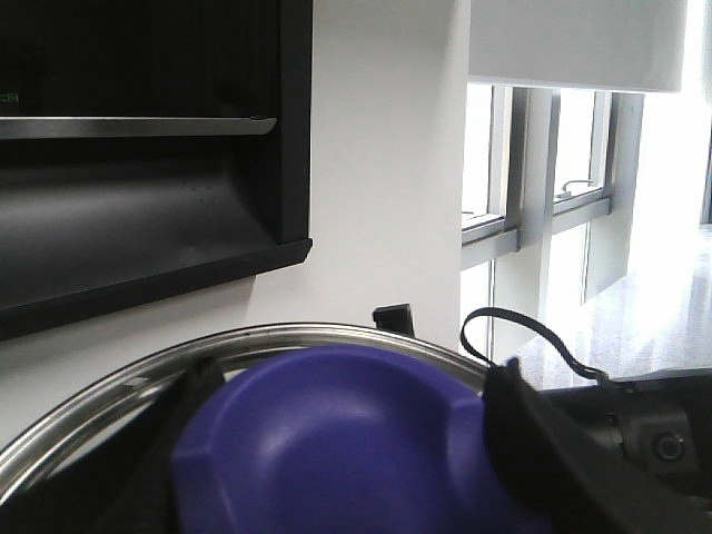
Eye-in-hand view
Is distance camera to pixel (273,393) smaller than 25cm? (yes/no) Yes.
Is pixel (283,99) further away from the camera than pixel (228,478)? (yes/no) Yes.
Quick one: depth of pixel (207,387)? [centimetres] Leave out the unit. 9.9
Q: distance between pixel (228,478) and pixel (108,142)? [centimetres] Leave out the unit. 36.1
How far is pixel (207,387) from pixel (273,393)? [centimetres] Leave out the unit. 1.2
depth of pixel (108,142)
[centimetres] Leave out the unit. 39.5
I want to know how far pixel (209,424) is from the camera. [centimetres] Leave out the unit. 9.3
Can you tell how far pixel (134,405) is from the camera? [centimetres] Leave out the unit. 16.4
